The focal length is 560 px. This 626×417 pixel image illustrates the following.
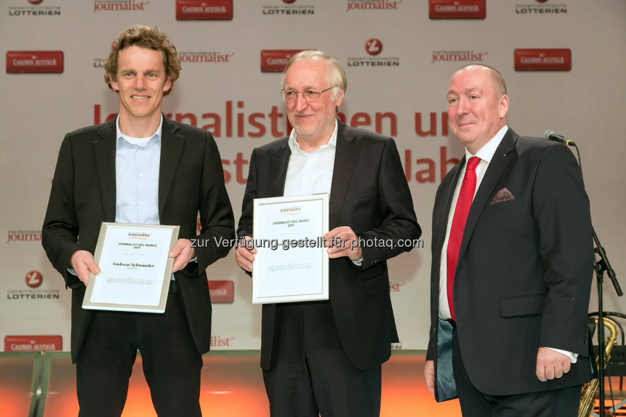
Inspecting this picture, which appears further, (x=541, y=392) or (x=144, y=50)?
(x=144, y=50)

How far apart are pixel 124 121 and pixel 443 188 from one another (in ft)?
4.74

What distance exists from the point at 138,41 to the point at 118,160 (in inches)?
20.5

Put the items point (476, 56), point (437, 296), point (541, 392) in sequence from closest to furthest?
point (541, 392) < point (437, 296) < point (476, 56)

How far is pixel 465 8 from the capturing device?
5.44 m

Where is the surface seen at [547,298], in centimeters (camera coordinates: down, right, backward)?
(31, 80, -192)

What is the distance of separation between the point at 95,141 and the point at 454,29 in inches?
161

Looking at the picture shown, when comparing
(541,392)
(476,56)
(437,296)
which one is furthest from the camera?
(476,56)

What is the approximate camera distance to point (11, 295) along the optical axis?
5512 mm

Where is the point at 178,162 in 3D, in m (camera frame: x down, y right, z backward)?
(-0.20, -0.57, -2.39)

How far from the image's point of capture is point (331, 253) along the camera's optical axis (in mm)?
2186

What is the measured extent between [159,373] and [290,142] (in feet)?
3.74

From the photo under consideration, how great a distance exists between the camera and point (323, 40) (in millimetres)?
5496

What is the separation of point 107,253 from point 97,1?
13.6 ft

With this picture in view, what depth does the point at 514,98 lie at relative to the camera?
5.49 meters

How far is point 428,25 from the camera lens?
546 cm

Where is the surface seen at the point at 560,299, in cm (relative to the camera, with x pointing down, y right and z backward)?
(30, 82, -188)

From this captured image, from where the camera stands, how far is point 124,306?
214cm

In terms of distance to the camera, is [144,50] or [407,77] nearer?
[144,50]

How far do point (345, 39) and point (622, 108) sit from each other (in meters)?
2.76

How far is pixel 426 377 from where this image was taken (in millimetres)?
2445

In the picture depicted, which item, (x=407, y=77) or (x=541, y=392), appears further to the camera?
(x=407, y=77)

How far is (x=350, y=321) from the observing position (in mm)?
2287
